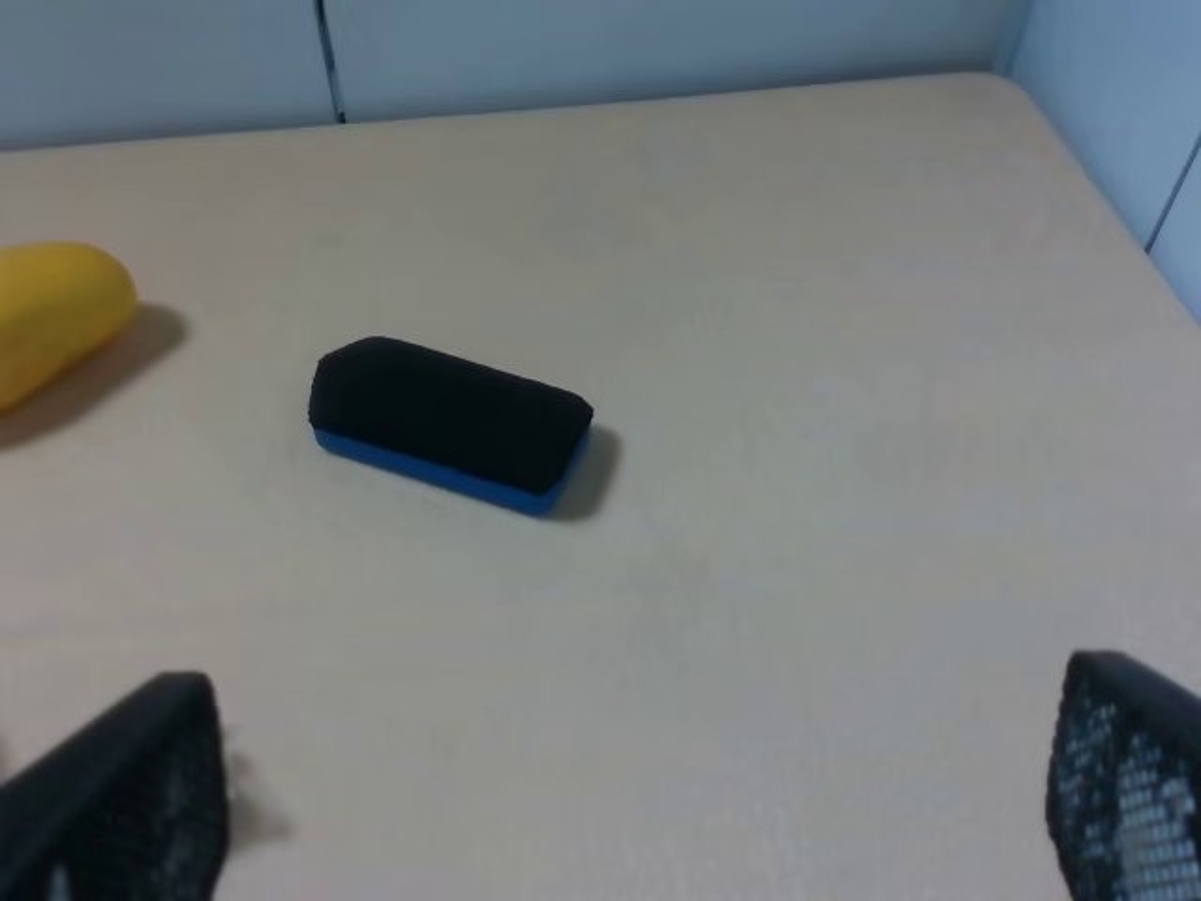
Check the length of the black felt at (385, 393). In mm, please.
116
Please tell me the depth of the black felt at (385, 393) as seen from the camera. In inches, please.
19.0
